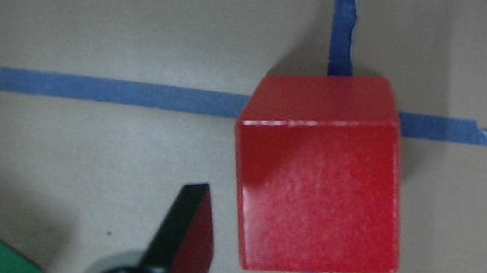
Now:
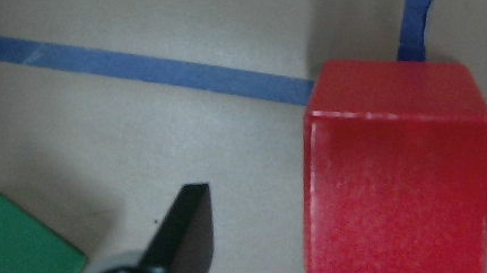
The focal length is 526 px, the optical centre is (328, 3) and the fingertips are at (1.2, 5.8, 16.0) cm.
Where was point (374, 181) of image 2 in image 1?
[298, 180]
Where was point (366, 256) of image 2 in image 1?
[293, 249]
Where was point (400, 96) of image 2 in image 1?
[323, 106]
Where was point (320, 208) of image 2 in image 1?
[251, 207]
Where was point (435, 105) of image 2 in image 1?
[351, 112]
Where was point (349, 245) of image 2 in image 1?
[278, 240]
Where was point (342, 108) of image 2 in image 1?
[270, 117]
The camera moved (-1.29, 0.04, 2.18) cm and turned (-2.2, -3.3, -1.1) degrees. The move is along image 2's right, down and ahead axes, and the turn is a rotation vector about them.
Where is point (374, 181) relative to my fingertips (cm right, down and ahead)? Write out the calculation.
Match in image 1: (298, 180)
Lens distortion: small
Without the rotation = (298, 180) rotated by (2.2, 3.3, 1.1) degrees = (325, 157)
Parallax in x = 325 - 374 = -49 px
Pixels from centre = 325 - 328 = -3 px
Depth = (focal length * move right - pixels from centre * move ahead) / parallax = (526 * (-1.29) - (-3) * 2.18) / (-49) = (-678.54 - (-6.54)) / (-49) = -672 / (-49) = 13.7 cm
Right of the camera = (x - centre x) * depth / focal length = (374 - 328) * 13.7 / 526 = 1.2 cm
Down from the camera = (y - centre y) * depth / focal length = (181 - 3) * 13.7 / 526 = 4.6 cm
Offset = (right, down, depth) - fingertips = (1.2, 4.6, 13.7) - (1.2, 5.8, 16.0) = (0.0, -1.2, -2.3) cm
Between the fingers? maybe
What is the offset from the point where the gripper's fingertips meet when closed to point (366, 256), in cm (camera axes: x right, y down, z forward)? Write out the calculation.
Match in image 1: (293, 249)
Lens distortion: small
Without the rotation = (293, 249) rotated by (2.2, 3.3, 1.1) degrees = (319, 224)
Parallax in x = 319 - 366 = -47 px
Pixels from centre = 319 - 328 = -9 px
Depth = (focal length * move right - pixels from centre * move ahead) / parallax = (526 * (-1.29) - (-9) * 2.18) / (-47) = (-678.54 - (-19.62)) / (-47) = -658.92 / (-47) = 14.0 cm
Right of the camera = (x - centre x) * depth / focal length = (366 - 328) * 14.0 / 526 = 1.0 cm
Down from the camera = (y - centre y) * depth / focal length = (256 - 3) * 14.0 / 526 = 6.7 cm
Offset = (right, down, depth) - fingertips = (1.0, 6.7, 14.0) - (1.2, 5.8, 16.0) = (-0.2, 0.9, -2.0) cm
Between the fingers? yes
